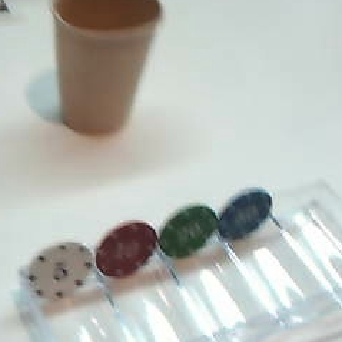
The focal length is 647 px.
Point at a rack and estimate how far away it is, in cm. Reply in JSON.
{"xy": [212, 302], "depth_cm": 36.7}
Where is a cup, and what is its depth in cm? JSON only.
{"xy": [105, 56], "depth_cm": 41.1}
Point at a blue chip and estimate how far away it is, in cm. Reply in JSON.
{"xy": [243, 213], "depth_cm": 39.1}
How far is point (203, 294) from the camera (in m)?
0.371
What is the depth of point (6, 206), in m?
0.408
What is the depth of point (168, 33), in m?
0.583
